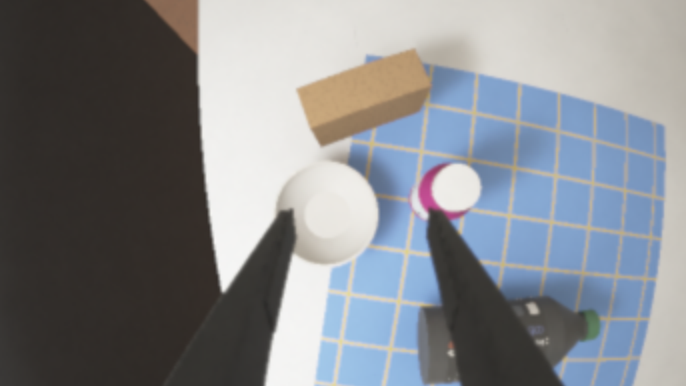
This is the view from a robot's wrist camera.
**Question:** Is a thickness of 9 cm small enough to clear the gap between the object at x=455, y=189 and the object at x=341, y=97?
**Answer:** No

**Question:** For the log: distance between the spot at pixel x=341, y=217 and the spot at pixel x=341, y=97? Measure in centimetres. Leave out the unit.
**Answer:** 11

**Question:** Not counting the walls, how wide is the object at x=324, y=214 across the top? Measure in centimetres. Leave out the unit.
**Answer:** 8

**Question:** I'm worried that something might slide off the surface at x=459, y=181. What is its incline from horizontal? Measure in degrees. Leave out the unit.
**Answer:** 0

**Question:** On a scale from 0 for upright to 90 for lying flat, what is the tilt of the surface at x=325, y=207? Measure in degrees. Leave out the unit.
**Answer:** 90

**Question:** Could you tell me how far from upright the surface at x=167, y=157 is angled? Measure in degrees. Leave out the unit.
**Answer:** 0

